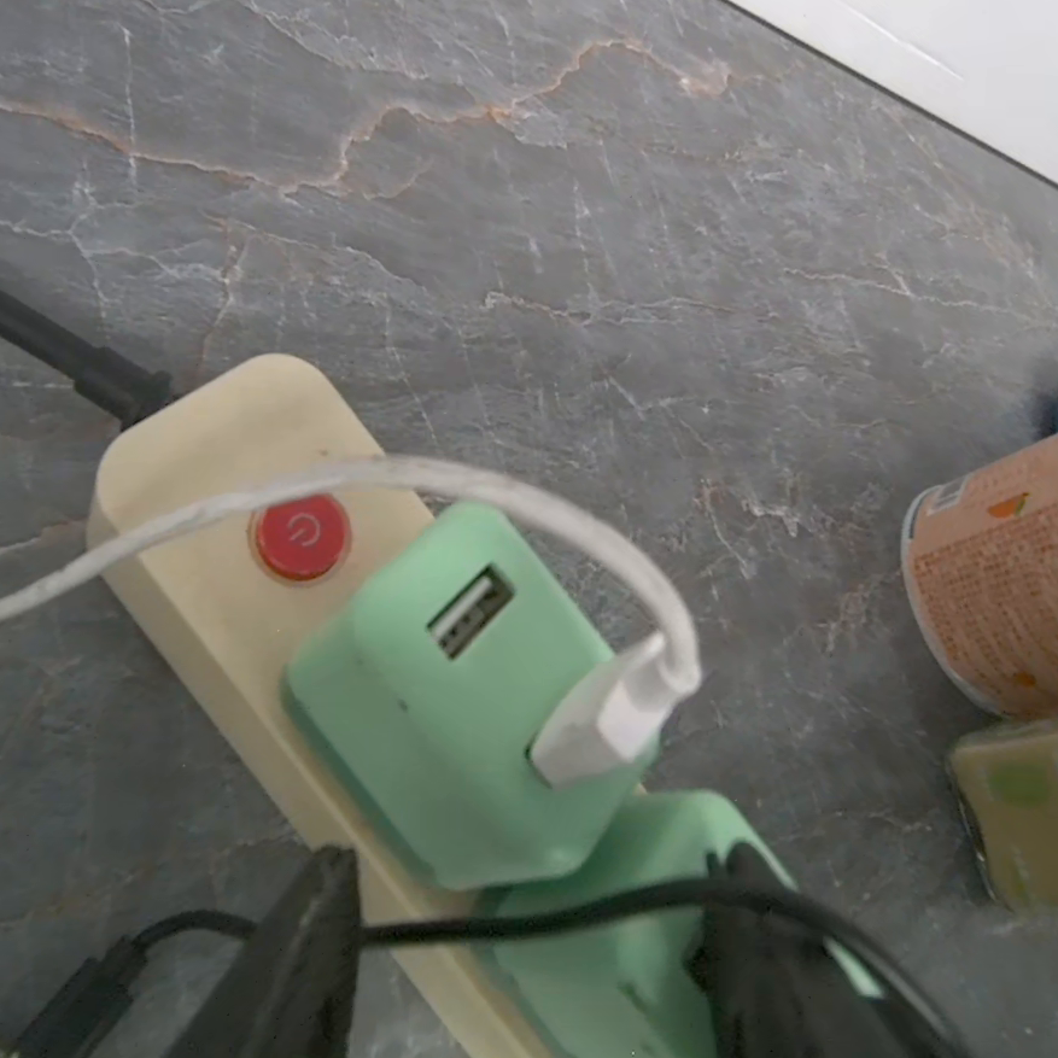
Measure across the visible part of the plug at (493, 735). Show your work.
True size ≈ 3.9 cm
Opposite edges: (366, 581), (590, 852)
Size in pixels = √((590 - 366)² + (852 - 581)²) = 352 px
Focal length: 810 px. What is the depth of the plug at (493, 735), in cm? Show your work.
Depth = focal length · true size / size in pixels = 810 · 3.9 / 352 = 9.0 cm
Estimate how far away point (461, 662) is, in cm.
9.7
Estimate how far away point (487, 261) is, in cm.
22.8
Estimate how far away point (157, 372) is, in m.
0.171
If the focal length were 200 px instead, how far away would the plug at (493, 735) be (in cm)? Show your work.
Depth = focal length · true size / size in pixels = 200 · 3.9 / 352 = 2.2 cm
